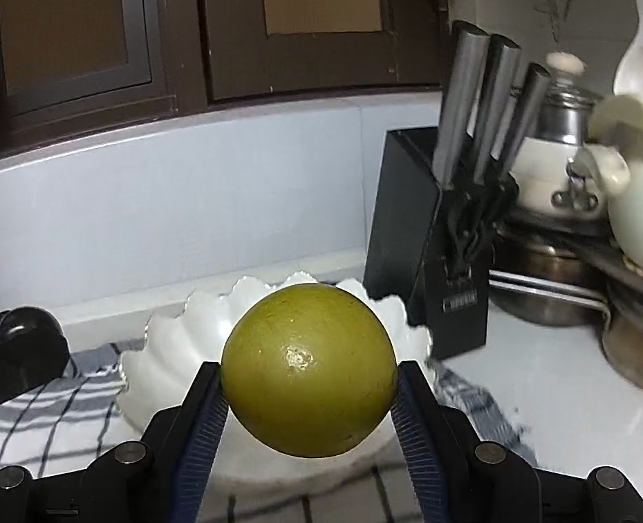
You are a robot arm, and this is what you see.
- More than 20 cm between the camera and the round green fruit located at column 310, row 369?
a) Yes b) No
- b
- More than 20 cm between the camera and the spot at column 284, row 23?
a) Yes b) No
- a
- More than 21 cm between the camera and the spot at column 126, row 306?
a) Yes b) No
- a
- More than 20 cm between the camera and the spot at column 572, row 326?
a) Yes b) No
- a
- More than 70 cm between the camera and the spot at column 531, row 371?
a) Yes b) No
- b
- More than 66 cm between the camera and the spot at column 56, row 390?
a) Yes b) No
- b
